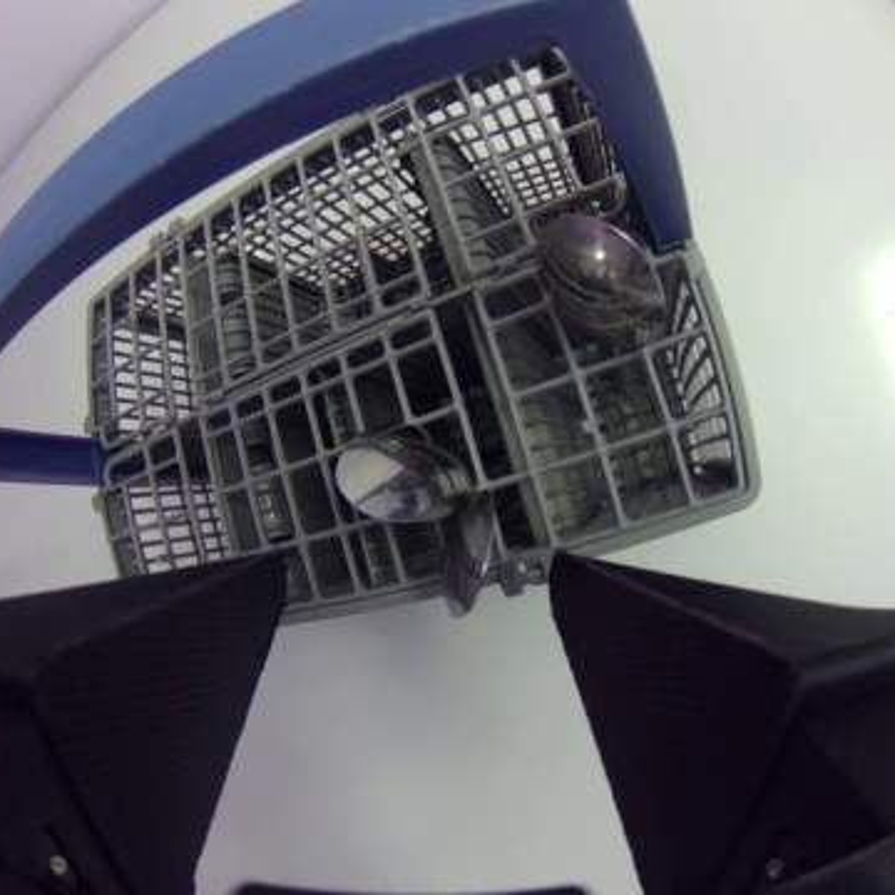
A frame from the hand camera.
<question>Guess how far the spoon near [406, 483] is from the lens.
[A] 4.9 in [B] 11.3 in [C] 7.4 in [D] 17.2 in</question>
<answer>A</answer>
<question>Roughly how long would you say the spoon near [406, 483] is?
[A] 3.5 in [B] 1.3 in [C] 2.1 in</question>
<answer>B</answer>
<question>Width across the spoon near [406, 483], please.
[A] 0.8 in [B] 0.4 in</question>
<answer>A</answer>
